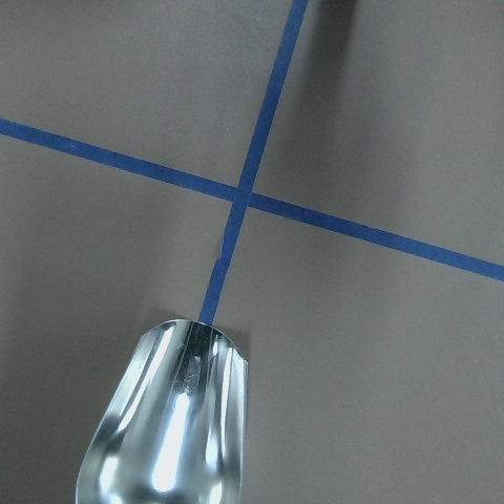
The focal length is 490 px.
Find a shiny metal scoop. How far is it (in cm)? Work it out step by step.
Location: (166, 443)
Edge pixels: (107, 410), (244, 417)
Apparent size = sqrt((244 - 107)**2 + (417 - 410)**2) = 137 px
Real size ~ 8.6 cm
Distance from the camera = focal length * real size / apparent size = 490 * 8.6 / 137 = 30.8 cm
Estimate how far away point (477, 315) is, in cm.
32.8
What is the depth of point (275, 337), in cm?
32.5
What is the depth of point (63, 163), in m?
0.322
